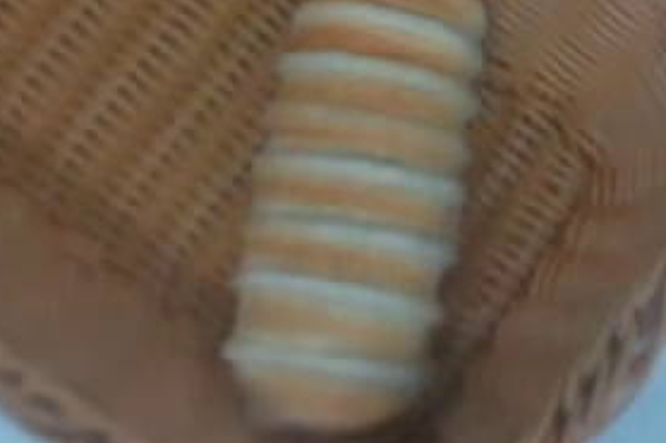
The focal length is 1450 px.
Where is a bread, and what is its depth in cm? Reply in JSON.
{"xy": [350, 233], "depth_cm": 41.5}
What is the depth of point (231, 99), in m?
0.465
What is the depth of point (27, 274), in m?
0.417
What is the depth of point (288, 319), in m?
0.414
